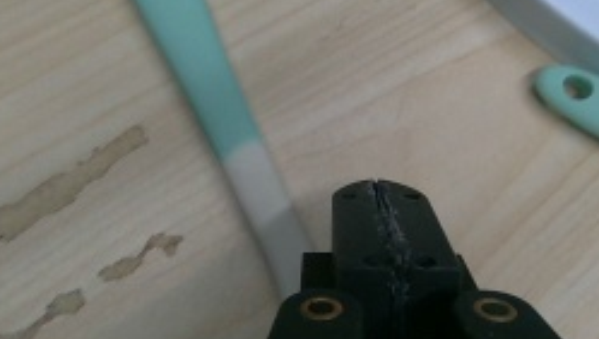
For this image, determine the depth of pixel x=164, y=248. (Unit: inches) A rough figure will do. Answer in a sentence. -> The depth is 5 inches.
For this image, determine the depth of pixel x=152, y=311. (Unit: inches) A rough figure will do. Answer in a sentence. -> The depth is 4 inches.
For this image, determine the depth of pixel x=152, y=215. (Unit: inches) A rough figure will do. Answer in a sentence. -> The depth is 5 inches.
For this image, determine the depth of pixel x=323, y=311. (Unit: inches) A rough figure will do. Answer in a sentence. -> The depth is 3 inches.
